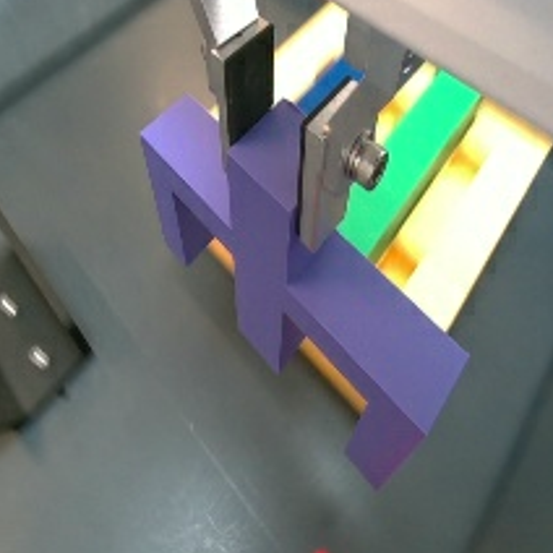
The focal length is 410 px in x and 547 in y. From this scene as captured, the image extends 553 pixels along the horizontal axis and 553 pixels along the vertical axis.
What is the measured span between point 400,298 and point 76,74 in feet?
1.453

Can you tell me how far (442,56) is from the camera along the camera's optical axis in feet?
0.232

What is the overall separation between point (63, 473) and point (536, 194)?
452 millimetres

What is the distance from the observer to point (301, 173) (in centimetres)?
13.0

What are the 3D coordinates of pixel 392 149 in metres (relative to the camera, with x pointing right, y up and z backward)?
(0.087, 0.071, -0.308)

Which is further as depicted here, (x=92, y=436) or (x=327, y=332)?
(x=92, y=436)

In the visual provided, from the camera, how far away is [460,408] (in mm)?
315

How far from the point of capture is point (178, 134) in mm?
195

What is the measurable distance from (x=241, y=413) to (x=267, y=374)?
31 mm

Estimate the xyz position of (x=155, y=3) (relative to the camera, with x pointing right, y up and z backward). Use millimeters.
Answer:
(-156, 263, -511)

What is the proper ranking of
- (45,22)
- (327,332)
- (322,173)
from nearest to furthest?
(322,173), (327,332), (45,22)

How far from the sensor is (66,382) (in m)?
0.308

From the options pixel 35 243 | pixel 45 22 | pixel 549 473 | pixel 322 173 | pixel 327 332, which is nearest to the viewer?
pixel 322 173

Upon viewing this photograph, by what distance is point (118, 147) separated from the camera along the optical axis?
411 millimetres

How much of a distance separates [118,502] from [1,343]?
141mm

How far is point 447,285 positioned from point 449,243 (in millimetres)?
29

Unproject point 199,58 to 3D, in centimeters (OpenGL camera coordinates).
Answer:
(-9.0, 19.1, -47.0)

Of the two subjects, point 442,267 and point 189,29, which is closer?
point 442,267

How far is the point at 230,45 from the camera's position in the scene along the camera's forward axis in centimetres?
13.3

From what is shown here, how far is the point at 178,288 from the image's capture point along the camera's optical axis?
1.144 feet

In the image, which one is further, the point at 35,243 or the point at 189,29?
the point at 189,29

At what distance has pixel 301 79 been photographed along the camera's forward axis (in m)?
0.379

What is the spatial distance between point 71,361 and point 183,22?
1.128ft
